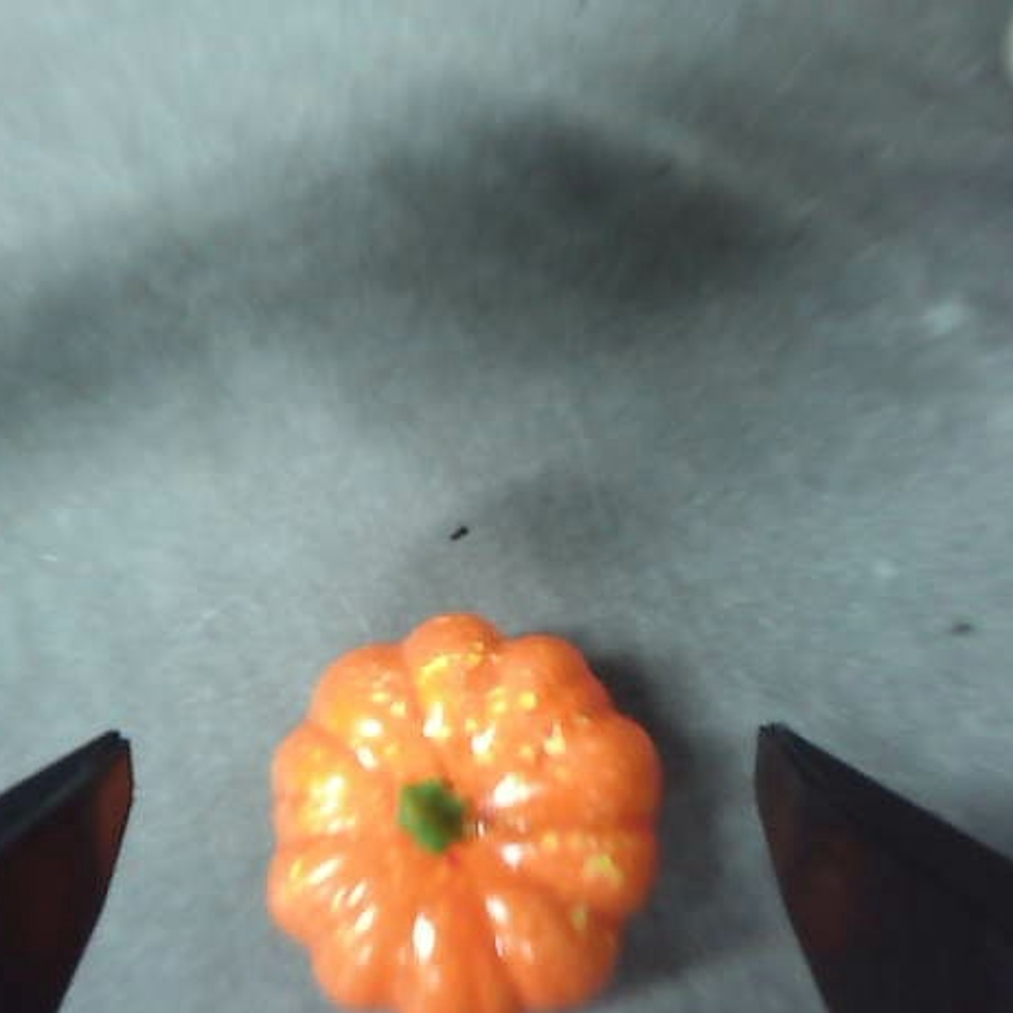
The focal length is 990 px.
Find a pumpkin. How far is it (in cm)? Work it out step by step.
Location: (465, 821)
Endpoints: (275, 819), (656, 836)
Span in pixels = sqrt((656 - 275)^2 + (836 - 819)^2) = 381 px
Physical span: about 7.5 cm
Depth = focal length * physical span / span in pixels = 990 * 7.5 / 381 = 19.5 cm
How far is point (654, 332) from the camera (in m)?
0.269
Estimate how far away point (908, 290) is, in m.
0.260
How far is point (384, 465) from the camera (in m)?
0.270
